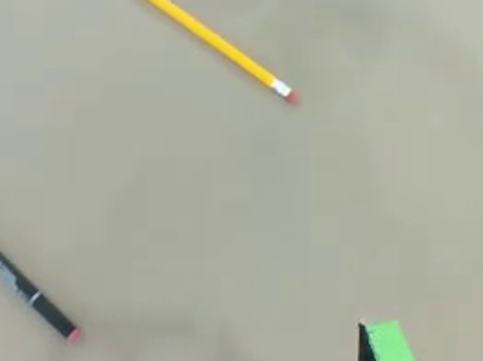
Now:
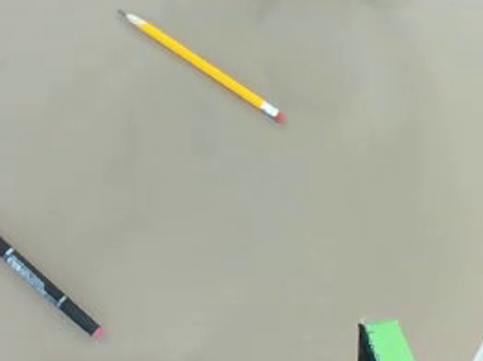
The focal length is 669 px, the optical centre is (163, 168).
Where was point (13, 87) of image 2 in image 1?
out of view
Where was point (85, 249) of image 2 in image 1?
[65, 240]
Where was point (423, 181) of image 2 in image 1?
[452, 176]
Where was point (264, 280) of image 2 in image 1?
[265, 283]
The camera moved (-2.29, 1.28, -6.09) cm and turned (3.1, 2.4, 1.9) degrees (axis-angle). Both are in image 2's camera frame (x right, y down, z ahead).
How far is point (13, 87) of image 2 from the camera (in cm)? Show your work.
Match in image 1: out of view, so can't triangulate
Depth by eye: about 52.4 cm
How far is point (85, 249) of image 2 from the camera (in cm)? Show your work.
Match in image 1: (65, 240)
Lens distortion: small
Corrected for the turn = (65, 240) rotated by (-3.1, -2.4, -1.9) degrees = (38, 281)
Disparity in x = 38 - 85 = -47 px
Pixels from centre = 38 - 163 = -125 px
Depth = (focal length * move right - pixels from centre * move ahead) / disparity = (669 * (-2.29) - (-125) * (-6.09)) / (-47) = (-1532.01 - 761.25) / (-47) = -2293.26 / (-47) = 48.8 cm
